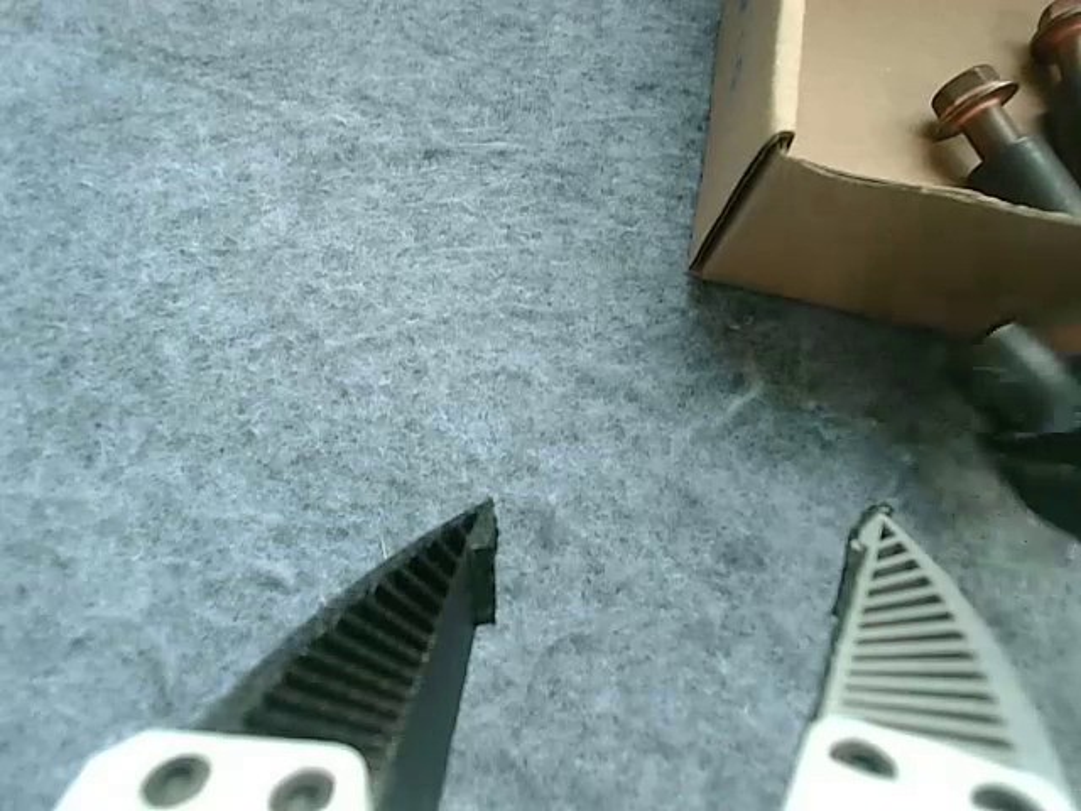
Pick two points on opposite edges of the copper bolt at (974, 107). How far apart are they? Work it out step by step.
Actual size ≈ 2.0 cm
Edge pixels: (973, 68), (976, 151)
Apparent size = sqrt((976 - 973)^2 + (151 - 68)^2) = 83 px
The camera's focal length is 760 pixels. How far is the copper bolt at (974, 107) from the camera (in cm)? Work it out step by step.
Distance = focal length * actual size / apparent size = 760 * 2.0 / 83 = 18.3 cm
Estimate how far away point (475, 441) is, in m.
0.164
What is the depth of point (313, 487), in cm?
15.8
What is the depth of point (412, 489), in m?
0.160
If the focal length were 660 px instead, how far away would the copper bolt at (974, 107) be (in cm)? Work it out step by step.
Distance = focal length * actual size / apparent size = 660 * 2.0 / 83 = 15.9 cm
